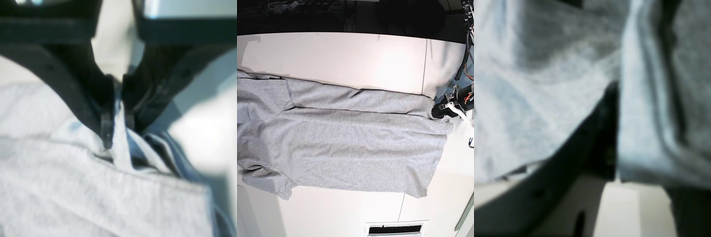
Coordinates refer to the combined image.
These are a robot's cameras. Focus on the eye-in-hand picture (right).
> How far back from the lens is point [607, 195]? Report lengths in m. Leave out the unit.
0.153
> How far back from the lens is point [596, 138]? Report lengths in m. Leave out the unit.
0.081
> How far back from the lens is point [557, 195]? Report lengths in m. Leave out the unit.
0.059
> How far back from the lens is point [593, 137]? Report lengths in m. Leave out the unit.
0.081
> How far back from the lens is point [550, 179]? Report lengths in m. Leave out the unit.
0.065
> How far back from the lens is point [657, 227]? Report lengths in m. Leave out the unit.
0.130
